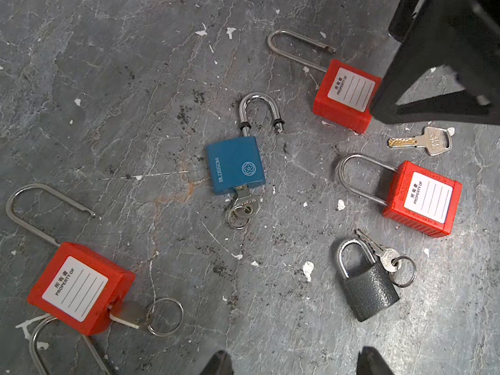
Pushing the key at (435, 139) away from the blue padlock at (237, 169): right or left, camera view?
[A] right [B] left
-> [A]
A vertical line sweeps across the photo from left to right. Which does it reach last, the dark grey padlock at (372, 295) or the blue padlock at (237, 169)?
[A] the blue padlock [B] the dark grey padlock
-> [B]
